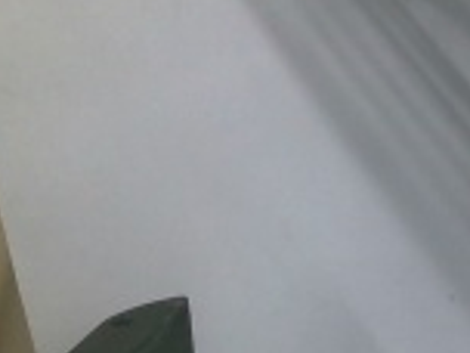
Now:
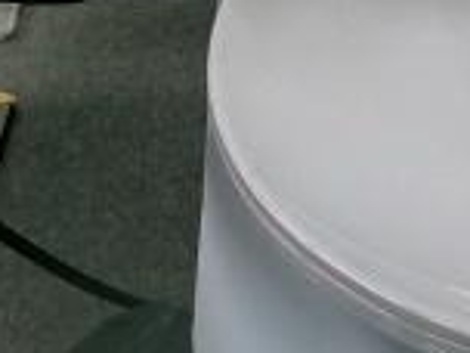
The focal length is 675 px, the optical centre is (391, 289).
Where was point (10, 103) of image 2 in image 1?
out of view
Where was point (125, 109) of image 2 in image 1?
out of view
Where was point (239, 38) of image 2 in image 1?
out of view
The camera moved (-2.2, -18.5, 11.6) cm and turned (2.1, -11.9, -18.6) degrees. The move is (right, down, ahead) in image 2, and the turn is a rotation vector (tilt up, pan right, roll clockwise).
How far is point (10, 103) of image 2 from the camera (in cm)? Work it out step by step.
In image 1: out of view, so can't triangulate
Depth ≈ 125.8 cm
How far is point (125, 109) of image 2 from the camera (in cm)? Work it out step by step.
In image 1: out of view, so can't triangulate
Depth ≈ 123.4 cm
